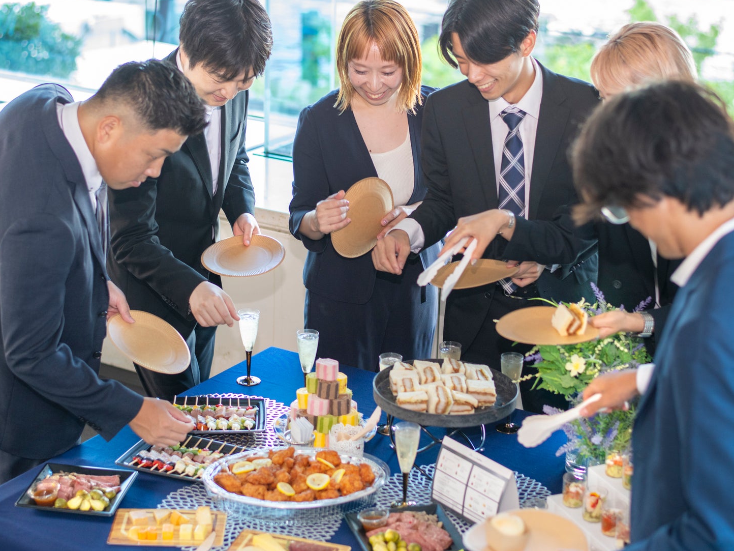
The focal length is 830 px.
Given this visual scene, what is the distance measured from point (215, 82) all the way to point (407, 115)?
661 millimetres

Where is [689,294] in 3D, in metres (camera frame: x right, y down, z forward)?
(0.43, 0.02, 1.10)

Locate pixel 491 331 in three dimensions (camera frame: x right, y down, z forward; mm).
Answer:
(367, 166, 2443)

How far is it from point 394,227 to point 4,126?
1.08 metres

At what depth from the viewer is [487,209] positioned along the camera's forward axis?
95.6 inches

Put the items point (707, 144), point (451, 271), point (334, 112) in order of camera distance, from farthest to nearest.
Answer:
point (334, 112) > point (451, 271) > point (707, 144)

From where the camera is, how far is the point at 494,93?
230 centimetres

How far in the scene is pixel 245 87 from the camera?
2375 mm

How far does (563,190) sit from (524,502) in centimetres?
99

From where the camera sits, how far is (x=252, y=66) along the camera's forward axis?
2293mm

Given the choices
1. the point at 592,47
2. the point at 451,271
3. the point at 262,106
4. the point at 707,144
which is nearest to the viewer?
the point at 707,144

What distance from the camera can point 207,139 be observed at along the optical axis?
262 centimetres

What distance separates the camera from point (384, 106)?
2.63 m

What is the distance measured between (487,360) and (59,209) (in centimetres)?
131

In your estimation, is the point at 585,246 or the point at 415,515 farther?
the point at 585,246

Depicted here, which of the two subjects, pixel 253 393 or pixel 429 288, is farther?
pixel 429 288

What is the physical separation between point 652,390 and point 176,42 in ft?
12.7

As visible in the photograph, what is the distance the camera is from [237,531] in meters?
1.59

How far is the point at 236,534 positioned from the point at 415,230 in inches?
44.2

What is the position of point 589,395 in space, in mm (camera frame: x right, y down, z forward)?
(390, 210, 1454)

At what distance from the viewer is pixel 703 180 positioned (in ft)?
3.42

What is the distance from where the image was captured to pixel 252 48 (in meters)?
2.26
